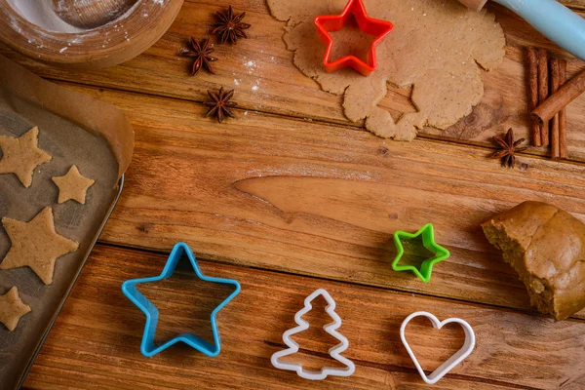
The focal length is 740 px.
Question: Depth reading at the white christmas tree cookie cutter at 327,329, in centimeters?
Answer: The white christmas tree cookie cutter at 327,329 sits about 56.5 centimeters away.

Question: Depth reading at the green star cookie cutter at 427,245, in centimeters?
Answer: The green star cookie cutter at 427,245 sits about 58.5 centimeters away.

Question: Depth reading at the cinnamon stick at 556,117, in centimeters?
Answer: The cinnamon stick at 556,117 sits about 59.5 centimeters away.

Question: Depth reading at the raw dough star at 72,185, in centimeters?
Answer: The raw dough star at 72,185 sits about 58.0 centimeters away.

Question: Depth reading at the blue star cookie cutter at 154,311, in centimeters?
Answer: The blue star cookie cutter at 154,311 sits about 58.2 centimeters away.

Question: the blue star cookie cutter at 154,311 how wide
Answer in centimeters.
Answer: roughly 8.2 centimeters

